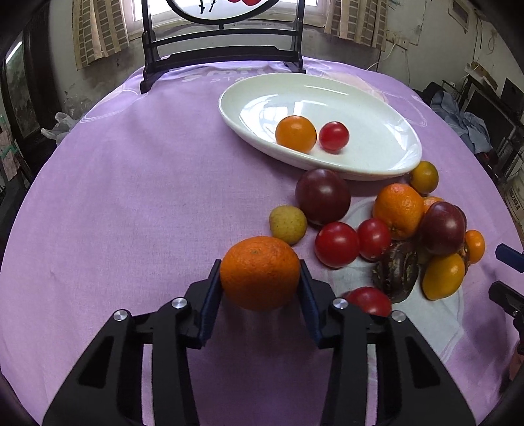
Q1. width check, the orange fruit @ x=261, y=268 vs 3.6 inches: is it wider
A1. no

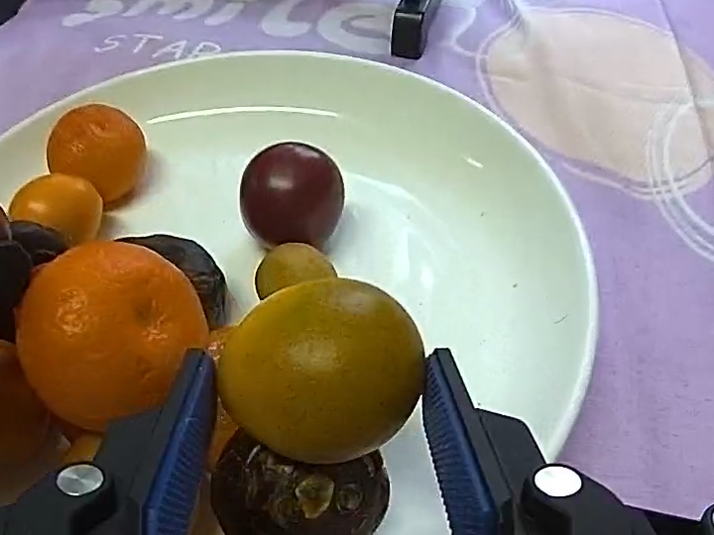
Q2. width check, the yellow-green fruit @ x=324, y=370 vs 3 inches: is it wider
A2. no

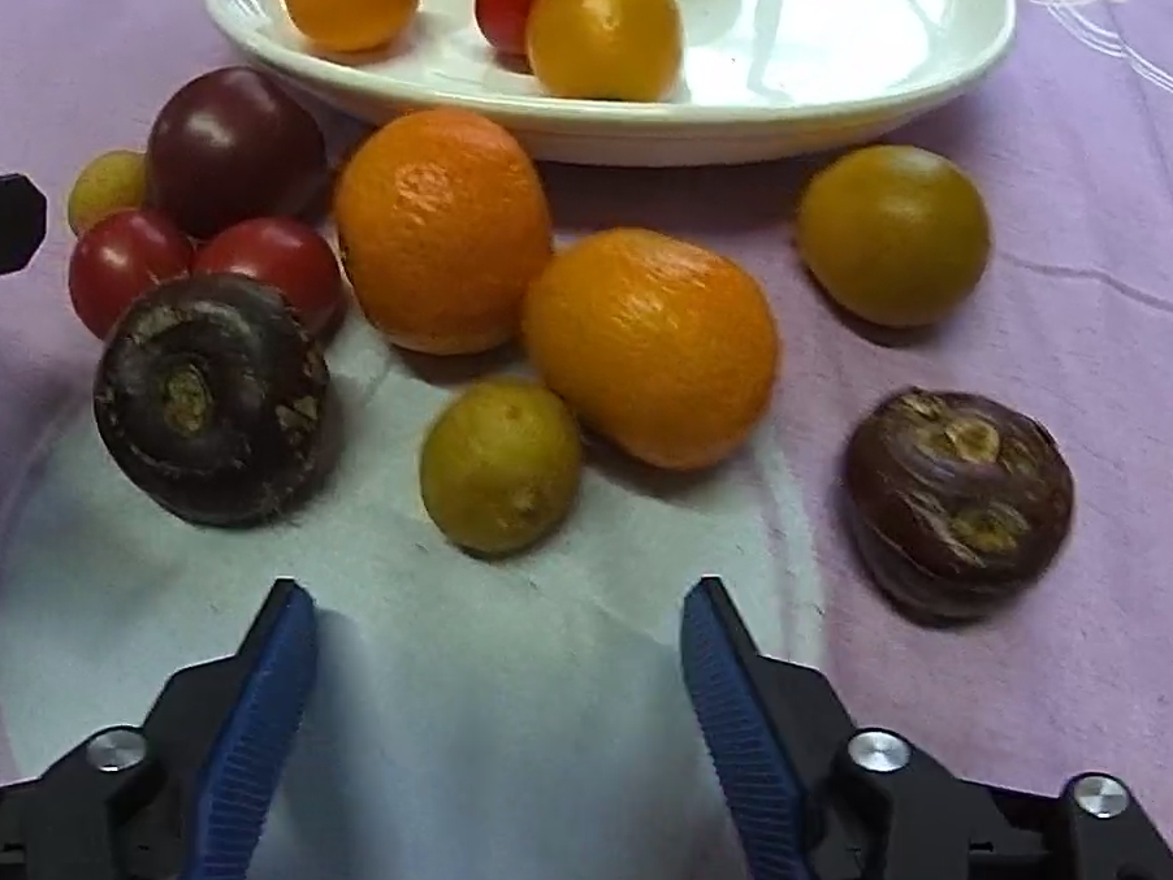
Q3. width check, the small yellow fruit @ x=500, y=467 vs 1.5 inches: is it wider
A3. no

